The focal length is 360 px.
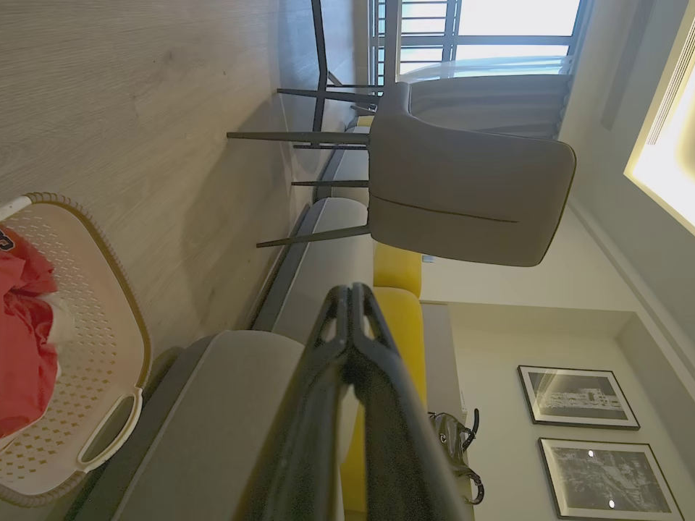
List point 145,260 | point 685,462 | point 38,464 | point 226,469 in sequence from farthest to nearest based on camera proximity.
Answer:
point 685,462
point 145,260
point 226,469
point 38,464

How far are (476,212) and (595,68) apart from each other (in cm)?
331.5

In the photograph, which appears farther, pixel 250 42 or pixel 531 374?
pixel 531 374

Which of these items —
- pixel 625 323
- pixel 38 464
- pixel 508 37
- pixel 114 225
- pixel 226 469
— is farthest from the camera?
pixel 508 37

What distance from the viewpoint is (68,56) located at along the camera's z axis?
1.707ft

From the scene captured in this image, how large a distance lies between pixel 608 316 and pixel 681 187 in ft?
3.39

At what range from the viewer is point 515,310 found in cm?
272.6

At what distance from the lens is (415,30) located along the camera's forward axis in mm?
3677

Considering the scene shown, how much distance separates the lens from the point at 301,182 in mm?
1669

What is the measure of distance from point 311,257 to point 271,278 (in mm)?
187

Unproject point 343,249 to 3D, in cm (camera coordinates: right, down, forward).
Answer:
(-1.7, -5.3, 154.0)

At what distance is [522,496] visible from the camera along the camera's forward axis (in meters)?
1.94

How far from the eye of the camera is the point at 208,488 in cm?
53.2

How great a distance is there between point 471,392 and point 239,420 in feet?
7.30

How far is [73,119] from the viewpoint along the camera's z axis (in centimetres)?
54.0

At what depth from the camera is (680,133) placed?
6.974ft

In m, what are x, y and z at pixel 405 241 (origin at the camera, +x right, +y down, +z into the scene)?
(0.192, -0.067, 1.172)

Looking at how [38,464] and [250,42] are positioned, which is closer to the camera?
[38,464]

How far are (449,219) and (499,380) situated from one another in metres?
1.96

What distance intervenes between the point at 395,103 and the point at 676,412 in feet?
8.54

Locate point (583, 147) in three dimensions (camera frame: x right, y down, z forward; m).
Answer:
(2.362, -1.137, 3.356)

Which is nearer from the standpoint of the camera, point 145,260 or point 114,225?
point 114,225

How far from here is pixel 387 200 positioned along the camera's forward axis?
1080mm
